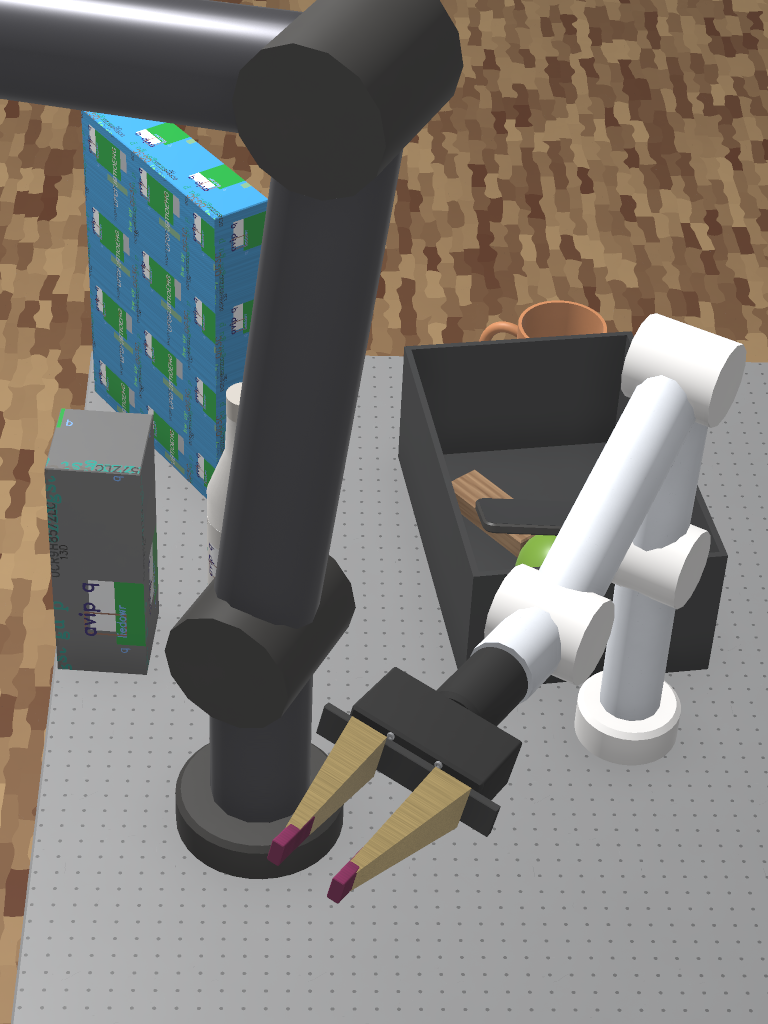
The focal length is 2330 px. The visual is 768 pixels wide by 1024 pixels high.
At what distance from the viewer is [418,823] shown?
1343 mm

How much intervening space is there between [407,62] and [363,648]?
69.6 cm

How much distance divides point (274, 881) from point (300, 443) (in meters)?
0.390

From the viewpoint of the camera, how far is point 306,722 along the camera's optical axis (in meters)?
1.639

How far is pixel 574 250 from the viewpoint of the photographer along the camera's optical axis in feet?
12.426

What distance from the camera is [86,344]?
3.533 metres

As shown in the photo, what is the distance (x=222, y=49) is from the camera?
1.295 m

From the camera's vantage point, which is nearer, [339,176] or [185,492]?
[339,176]

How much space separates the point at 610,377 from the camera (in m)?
2.042

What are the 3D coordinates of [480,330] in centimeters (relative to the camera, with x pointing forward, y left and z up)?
(360.3, -14.9, 28.0)

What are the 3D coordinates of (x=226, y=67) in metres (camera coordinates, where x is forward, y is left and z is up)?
(1.294, 0.087, 0.247)

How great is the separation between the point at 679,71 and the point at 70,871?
289.6 centimetres

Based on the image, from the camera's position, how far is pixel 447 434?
6.731 feet

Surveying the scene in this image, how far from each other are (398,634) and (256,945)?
341 millimetres

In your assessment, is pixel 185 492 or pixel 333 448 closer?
pixel 333 448

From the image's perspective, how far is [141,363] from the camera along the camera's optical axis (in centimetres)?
201.7
